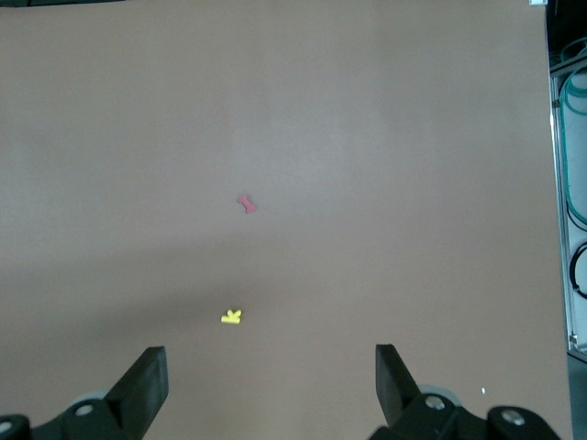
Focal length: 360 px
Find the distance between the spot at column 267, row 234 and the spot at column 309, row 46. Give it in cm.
34.1
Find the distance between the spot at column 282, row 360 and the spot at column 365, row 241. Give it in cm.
27.5
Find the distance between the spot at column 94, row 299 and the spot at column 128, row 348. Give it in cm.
10.8
